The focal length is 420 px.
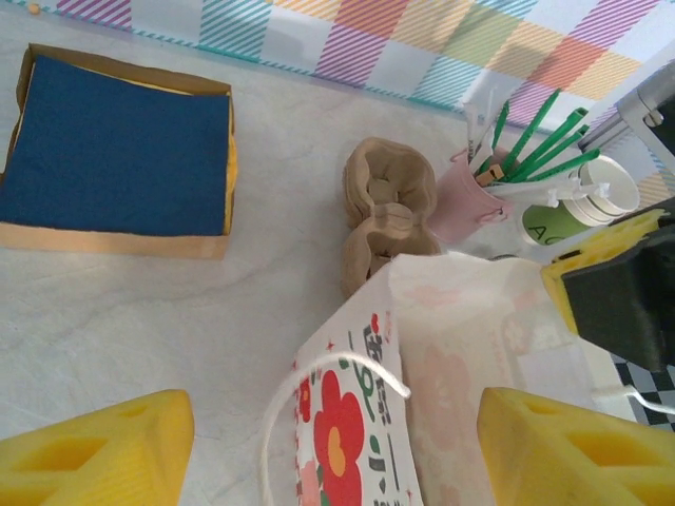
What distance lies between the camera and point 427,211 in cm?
48.2

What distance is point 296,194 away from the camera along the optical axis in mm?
532

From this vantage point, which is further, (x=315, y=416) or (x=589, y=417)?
(x=315, y=416)

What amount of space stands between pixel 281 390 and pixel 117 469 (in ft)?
1.196

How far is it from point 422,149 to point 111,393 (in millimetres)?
531

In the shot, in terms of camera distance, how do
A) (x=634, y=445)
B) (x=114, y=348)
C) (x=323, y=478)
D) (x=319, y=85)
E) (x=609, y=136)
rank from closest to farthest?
(x=634, y=445)
(x=323, y=478)
(x=114, y=348)
(x=319, y=85)
(x=609, y=136)

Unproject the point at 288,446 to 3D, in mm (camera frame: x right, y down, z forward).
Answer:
(-42, 188, 403)

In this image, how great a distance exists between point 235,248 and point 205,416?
18.0cm

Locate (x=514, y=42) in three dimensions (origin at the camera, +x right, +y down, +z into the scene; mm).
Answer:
(282, -327, 633)

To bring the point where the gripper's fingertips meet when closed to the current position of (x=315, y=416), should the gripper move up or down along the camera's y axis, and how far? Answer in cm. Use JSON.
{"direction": "down", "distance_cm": 10.0}

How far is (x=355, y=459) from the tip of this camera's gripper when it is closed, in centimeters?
19.1

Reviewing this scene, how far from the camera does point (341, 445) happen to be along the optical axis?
0.285 meters

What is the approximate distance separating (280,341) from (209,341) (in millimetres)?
73

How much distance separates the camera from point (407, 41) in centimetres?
61.7

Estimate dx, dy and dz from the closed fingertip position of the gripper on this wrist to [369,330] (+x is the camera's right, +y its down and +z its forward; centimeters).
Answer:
(2.1, 0.8, 14.1)

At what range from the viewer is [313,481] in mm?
337

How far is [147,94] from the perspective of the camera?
47.0 centimetres

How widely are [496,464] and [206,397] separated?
14.12 inches

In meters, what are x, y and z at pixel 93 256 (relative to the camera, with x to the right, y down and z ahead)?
(-0.239, 0.002, 0.412)

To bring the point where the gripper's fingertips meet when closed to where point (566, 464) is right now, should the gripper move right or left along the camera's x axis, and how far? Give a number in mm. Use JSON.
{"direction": "right", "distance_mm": 34}

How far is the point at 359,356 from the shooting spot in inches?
9.74

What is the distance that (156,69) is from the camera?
18.35 inches

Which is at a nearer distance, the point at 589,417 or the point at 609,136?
the point at 589,417

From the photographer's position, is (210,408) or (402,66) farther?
(402,66)

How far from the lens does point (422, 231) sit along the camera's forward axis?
1.550 ft

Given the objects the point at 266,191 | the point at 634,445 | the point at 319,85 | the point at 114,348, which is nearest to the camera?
the point at 634,445

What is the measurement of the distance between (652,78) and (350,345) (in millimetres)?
196
